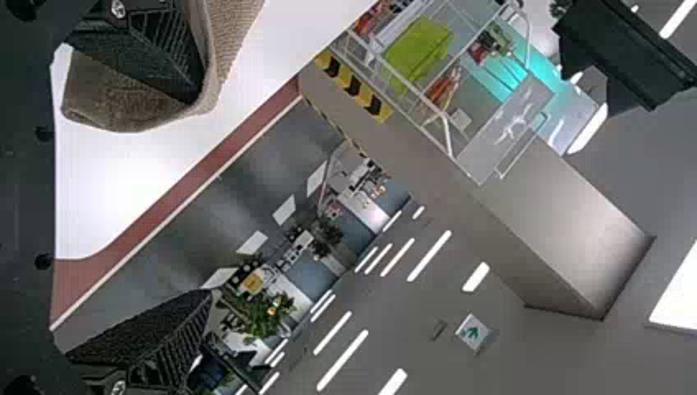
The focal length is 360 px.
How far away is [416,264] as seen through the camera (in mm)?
7143

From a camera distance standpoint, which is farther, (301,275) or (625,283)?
(301,275)

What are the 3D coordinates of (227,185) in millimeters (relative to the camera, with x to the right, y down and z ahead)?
(-1243, -107, 3511)

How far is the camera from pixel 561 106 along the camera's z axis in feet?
8.685

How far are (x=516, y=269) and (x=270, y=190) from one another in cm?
350.7

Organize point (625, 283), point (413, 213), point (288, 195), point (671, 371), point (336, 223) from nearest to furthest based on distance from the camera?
1. point (671, 371)
2. point (625, 283)
3. point (288, 195)
4. point (413, 213)
5. point (336, 223)

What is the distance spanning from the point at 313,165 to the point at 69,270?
4.208 meters

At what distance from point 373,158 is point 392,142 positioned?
1.569ft

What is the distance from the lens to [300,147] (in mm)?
4641

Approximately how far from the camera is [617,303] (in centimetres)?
226.1

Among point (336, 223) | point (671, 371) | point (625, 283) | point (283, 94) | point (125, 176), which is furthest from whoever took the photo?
point (336, 223)

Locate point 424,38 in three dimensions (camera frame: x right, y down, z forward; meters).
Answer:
(0.341, -0.757, 1.711)

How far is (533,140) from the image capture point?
2.441 meters

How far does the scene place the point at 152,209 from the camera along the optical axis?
2575mm

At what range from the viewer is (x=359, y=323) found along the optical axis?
7.180 metres

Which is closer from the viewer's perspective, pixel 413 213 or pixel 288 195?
pixel 288 195

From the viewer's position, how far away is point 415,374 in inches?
146.66

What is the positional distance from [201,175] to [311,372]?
19.162ft

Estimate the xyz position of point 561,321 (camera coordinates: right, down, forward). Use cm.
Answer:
(150.1, 90.9, 256.2)

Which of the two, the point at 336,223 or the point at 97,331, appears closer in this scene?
the point at 97,331

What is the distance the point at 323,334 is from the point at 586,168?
286.79 inches

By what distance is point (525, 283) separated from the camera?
273.7 cm

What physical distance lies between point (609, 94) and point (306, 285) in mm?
13153
